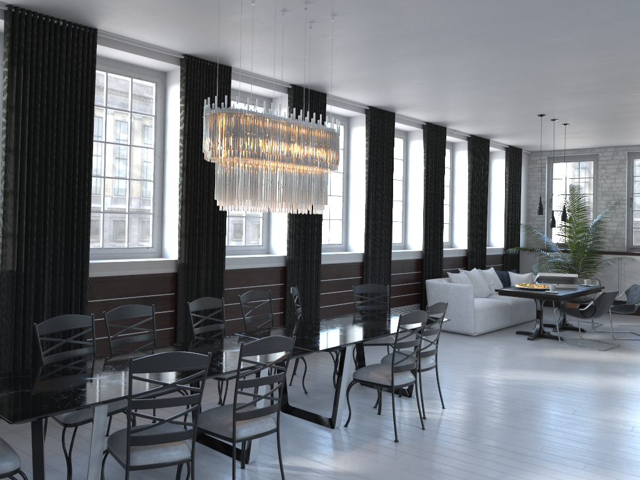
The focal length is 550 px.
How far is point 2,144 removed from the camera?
443cm

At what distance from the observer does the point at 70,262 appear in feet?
15.8

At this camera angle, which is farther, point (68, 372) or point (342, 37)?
point (342, 37)

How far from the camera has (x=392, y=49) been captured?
535 centimetres

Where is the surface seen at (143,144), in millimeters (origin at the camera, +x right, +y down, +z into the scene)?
(-1843, -770, 5782)

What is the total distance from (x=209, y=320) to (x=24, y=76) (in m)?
2.91

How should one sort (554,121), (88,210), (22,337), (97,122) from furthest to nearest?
1. (554,121)
2. (97,122)
3. (88,210)
4. (22,337)

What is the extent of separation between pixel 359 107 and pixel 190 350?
490cm

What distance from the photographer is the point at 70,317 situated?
376 cm

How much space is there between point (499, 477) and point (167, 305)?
346cm

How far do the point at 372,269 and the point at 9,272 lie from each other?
4808 millimetres

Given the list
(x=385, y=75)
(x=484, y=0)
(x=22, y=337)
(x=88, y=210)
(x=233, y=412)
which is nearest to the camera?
(x=233, y=412)

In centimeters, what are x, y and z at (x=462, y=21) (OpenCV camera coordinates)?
(118, -163, 460)

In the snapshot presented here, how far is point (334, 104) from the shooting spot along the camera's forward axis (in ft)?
24.5

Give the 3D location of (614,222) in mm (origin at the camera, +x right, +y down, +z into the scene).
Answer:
(5953, 102, 11212)

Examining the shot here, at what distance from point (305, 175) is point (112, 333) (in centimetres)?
246

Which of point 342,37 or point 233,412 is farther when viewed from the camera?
point 342,37

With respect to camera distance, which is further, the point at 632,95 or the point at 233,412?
the point at 632,95

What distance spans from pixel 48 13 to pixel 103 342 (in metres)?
2.90

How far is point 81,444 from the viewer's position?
3947mm

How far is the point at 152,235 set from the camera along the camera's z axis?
5.84 metres

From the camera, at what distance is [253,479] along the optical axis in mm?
3449

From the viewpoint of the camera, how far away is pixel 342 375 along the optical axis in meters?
4.28
